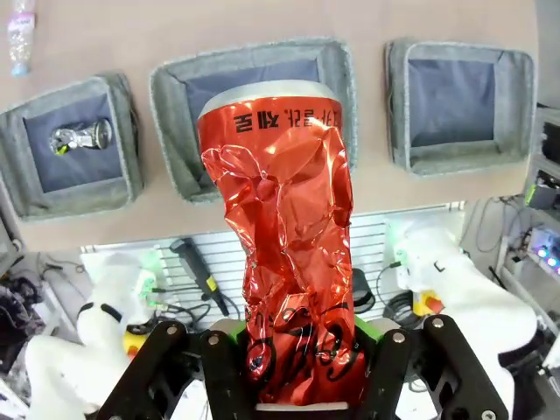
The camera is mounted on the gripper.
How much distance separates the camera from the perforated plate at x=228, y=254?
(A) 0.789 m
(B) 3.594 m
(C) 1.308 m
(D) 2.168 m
(A)
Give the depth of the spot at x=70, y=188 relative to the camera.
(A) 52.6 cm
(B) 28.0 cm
(A)
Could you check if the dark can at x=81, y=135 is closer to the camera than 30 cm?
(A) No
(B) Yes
(A)
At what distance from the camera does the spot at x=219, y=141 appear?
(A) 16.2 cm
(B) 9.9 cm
(B)
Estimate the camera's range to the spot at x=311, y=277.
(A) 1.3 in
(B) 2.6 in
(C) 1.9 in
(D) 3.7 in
(D)
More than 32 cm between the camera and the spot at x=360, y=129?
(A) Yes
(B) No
(A)
